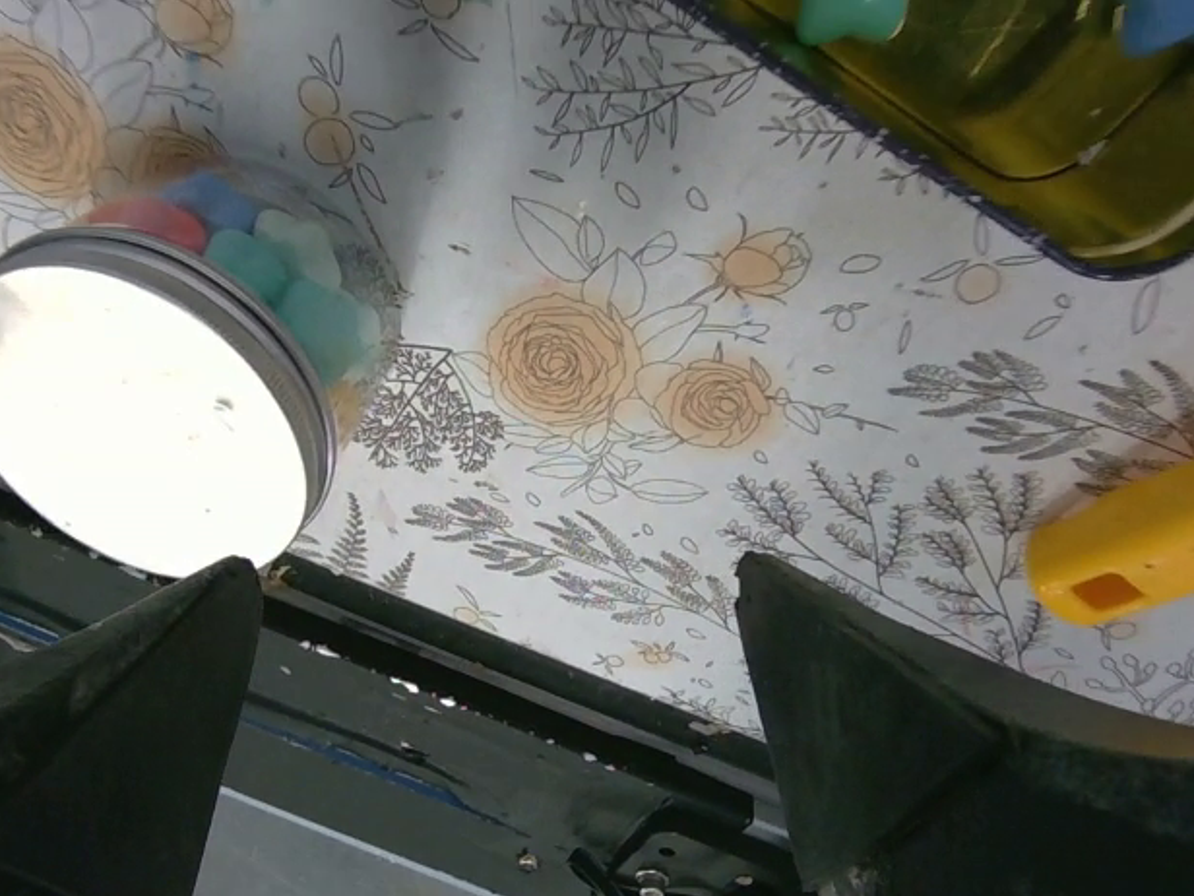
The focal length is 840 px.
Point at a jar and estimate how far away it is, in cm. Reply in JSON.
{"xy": [169, 344], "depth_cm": 16.1}
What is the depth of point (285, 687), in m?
0.331
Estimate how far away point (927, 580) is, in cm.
23.6
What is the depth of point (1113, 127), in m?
0.156
